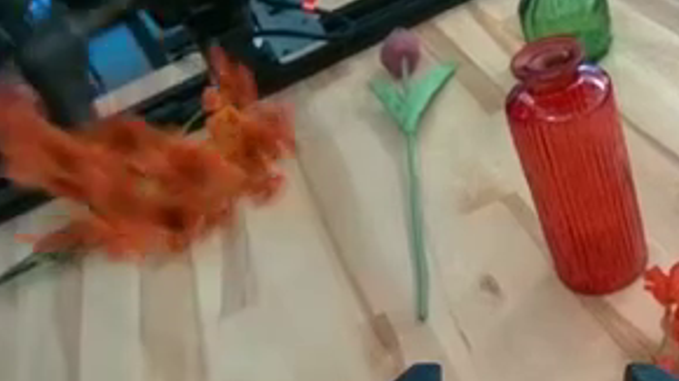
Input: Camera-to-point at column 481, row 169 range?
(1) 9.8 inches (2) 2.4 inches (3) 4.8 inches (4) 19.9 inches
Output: 4
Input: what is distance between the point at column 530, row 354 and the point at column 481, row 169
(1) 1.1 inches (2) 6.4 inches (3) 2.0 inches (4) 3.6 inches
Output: 2
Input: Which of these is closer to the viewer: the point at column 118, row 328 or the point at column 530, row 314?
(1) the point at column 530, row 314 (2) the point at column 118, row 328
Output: 1
